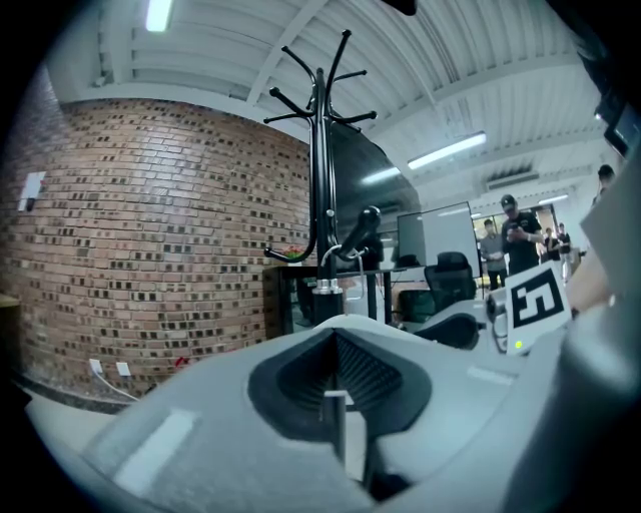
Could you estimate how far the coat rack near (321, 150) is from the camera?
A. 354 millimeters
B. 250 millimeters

B. 250 millimeters

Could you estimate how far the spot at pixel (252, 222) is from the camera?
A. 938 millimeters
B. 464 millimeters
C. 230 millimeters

A. 938 millimeters

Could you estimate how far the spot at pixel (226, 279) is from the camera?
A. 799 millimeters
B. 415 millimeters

A. 799 millimeters

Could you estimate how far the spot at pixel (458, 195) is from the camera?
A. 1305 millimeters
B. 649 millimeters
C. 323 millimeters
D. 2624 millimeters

D. 2624 millimeters

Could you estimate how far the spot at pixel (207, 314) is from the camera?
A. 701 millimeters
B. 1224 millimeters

A. 701 millimeters

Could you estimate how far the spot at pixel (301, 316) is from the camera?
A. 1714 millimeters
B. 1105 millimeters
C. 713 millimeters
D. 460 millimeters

C. 713 millimeters

